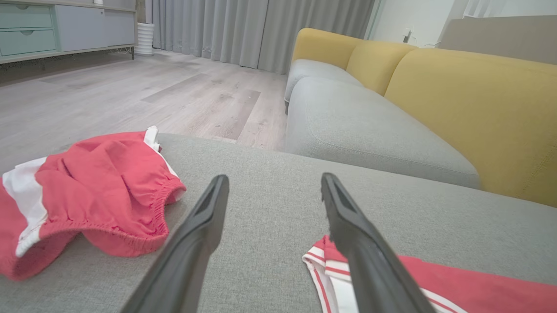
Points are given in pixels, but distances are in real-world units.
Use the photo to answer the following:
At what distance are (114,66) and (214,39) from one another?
1.697 metres

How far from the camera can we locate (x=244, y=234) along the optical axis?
263mm

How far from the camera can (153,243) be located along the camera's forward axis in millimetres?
212

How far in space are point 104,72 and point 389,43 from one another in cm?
241.4

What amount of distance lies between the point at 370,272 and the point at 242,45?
4.007 meters

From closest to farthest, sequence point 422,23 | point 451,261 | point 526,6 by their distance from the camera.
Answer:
point 451,261, point 526,6, point 422,23

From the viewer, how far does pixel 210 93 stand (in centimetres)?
204.2

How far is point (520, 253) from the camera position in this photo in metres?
0.317

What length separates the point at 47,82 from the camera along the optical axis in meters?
1.567

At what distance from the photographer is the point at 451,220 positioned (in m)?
0.357

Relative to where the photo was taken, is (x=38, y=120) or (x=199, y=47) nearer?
(x=38, y=120)

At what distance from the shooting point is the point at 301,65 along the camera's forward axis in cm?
217.7

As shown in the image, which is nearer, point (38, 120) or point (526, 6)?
point (38, 120)

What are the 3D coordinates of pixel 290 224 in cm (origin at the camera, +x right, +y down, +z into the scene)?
(1.4, 8.3, 28.6)

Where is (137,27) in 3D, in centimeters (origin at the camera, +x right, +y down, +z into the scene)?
(-159.2, -146.7, 261.7)

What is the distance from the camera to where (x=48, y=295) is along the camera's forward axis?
0.175 metres

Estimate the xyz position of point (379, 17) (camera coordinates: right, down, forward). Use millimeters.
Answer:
(1268, -1746, 2988)

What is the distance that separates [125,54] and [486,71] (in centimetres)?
342.7

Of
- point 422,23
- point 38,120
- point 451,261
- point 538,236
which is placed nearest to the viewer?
point 451,261

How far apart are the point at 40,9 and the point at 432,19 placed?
9.227ft

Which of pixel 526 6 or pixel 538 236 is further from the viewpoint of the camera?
pixel 526 6

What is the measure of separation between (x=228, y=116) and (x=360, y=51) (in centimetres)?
160.3

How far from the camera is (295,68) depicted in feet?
6.938
